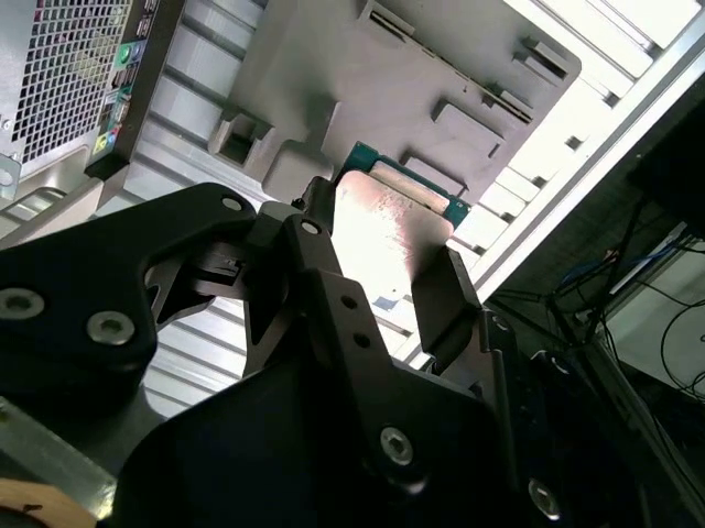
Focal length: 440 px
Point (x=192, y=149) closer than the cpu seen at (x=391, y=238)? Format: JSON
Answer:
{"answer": false}
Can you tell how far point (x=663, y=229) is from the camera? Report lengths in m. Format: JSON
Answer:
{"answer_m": 1.245}
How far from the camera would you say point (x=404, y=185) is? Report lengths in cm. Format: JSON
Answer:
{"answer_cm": 14.3}
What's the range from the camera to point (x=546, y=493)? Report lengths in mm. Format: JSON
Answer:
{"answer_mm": 71}
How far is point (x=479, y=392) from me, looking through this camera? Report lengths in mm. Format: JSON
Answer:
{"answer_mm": 97}
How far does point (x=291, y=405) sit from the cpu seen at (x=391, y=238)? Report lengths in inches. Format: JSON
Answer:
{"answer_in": 3.5}
